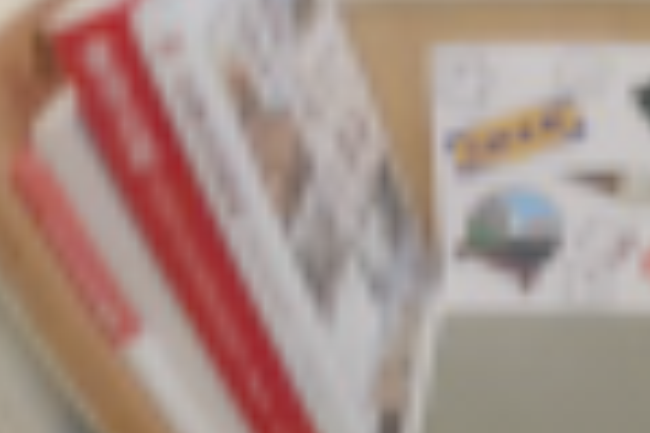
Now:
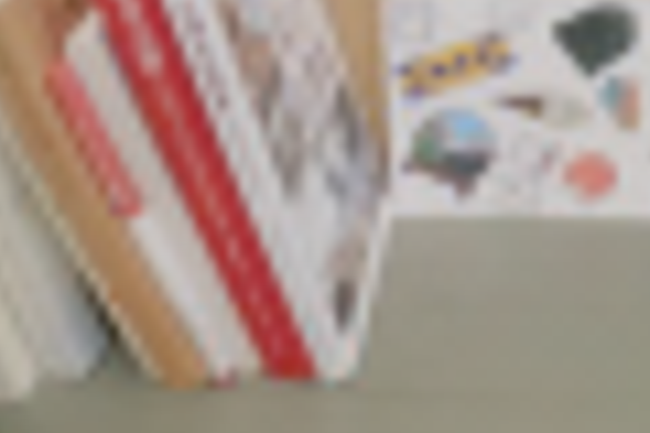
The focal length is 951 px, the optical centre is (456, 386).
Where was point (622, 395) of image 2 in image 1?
out of view
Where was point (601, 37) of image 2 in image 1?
out of view
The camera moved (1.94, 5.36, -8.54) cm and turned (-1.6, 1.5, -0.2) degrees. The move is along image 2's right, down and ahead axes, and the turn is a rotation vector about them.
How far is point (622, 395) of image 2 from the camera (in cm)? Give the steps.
In image 1: out of view, so can't triangulate
Estimated depth ≈ 49.5 cm
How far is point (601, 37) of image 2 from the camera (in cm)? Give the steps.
In image 1: out of view, so can't triangulate
Estimated depth ≈ 54.3 cm
